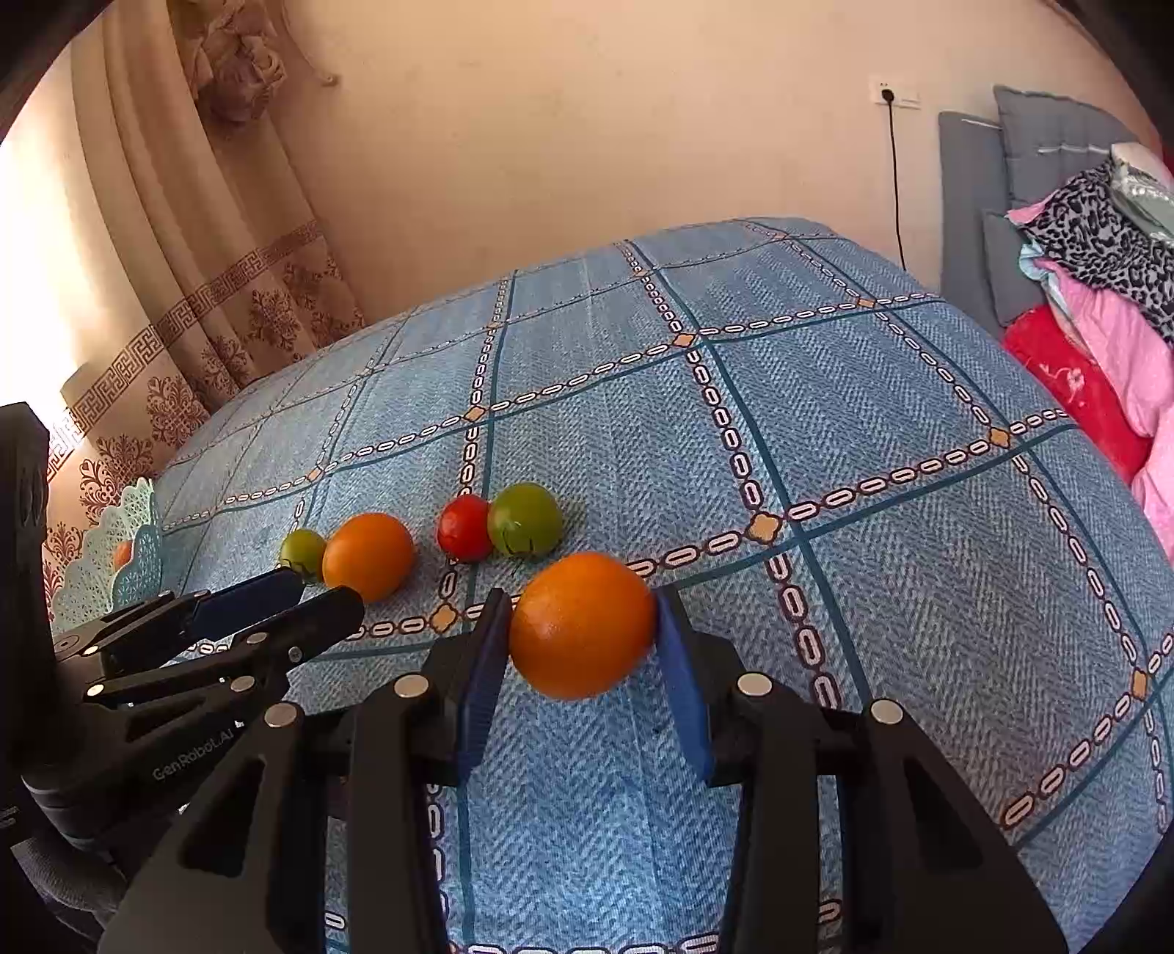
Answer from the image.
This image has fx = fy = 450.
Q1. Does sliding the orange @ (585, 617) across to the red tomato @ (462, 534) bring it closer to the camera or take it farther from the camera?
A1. Farther.

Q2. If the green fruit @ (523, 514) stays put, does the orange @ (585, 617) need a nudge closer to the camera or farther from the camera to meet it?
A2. Farther.

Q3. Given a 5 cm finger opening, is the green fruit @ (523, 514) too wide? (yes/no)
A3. No.

